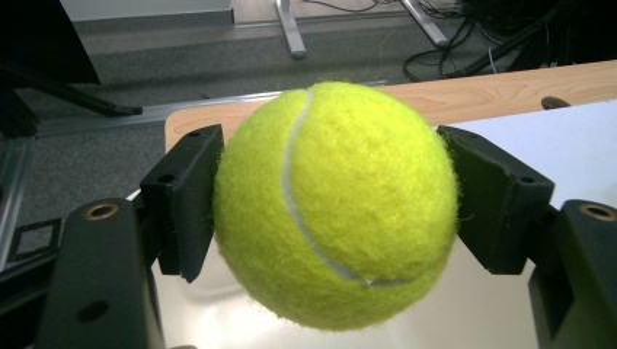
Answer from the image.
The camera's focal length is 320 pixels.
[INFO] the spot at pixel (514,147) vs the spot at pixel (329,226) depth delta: 30.6 cm
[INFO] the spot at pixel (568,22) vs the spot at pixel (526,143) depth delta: 87.5 cm
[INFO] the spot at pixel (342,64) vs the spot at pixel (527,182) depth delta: 141.3 cm
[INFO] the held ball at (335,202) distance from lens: 7.1 cm
